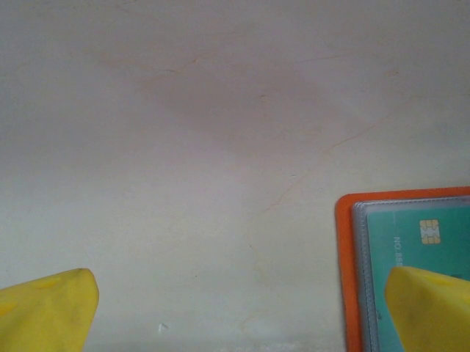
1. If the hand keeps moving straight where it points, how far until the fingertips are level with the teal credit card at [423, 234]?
3.8 cm
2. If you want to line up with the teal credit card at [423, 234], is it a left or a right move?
right
